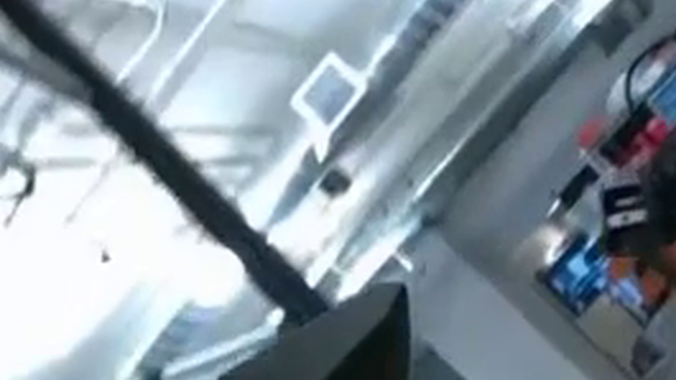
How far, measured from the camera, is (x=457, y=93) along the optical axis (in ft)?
15.889

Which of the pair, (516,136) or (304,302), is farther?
(516,136)

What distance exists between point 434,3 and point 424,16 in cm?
8.2

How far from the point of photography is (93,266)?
12.699 ft

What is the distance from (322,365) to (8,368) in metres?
4.169

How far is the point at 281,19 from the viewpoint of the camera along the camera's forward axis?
3.737 meters

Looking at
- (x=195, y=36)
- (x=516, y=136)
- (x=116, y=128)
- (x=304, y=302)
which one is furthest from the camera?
(x=516, y=136)

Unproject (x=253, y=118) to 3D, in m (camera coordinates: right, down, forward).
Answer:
(-0.377, -0.341, 4.121)

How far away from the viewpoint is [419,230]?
16.391 ft

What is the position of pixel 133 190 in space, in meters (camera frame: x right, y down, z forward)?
(-0.832, -0.002, 3.779)

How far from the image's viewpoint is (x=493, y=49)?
473.0cm

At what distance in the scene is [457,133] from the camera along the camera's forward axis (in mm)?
4860

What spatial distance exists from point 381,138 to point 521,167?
0.825m

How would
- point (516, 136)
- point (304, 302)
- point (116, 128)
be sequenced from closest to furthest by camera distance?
point (304, 302)
point (116, 128)
point (516, 136)

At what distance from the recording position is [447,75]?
4.644 metres

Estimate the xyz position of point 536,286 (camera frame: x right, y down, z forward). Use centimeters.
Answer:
(115.0, 56.6, 470.0)

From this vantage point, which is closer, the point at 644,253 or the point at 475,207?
the point at 644,253

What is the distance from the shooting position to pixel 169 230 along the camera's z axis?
411.2 centimetres

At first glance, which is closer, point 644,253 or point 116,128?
point 644,253

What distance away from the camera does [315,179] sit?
4449mm

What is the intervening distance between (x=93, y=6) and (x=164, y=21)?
33.0cm

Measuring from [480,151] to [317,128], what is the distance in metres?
1.075

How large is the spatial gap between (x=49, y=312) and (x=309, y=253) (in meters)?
1.417
